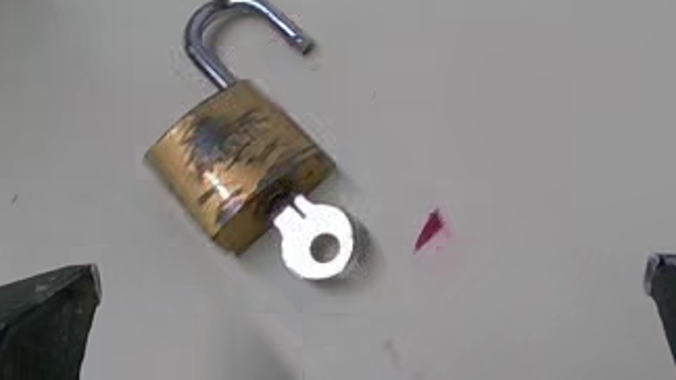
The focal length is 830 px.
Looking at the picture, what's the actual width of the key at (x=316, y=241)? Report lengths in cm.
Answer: Best guess: 1.5 cm.
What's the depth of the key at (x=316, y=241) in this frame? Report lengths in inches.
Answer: Around 5.5 in.
